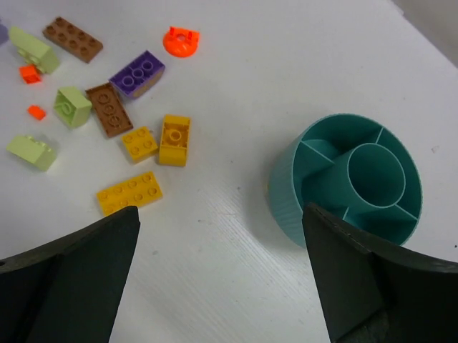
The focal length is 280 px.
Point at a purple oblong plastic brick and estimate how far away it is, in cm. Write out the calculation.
Position in the image: (142, 73)
Opposite edges: (129, 63), (148, 88)
Size in the image = √((148 − 129)² + (88 − 63)²) = 31 px
True size ≈ 3.7 cm
Depth = focal length × true size / size in the image = 280 × 3.7 / 31 = 33.4 cm
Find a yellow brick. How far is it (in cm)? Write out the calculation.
Position in the image: (139, 191)
Opposite edges: (101, 206), (157, 183)
Size in the image = √((157 − 101)² + (206 − 183)²) = 61 px
True size ≈ 6.2 cm
Depth = focal length × true size / size in the image = 280 × 6.2 / 61 = 28.5 cm
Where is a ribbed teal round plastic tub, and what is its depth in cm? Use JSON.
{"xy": [342, 182], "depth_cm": 26.4}
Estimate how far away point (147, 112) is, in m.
0.35
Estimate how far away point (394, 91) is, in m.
0.46
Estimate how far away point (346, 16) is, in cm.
47.7
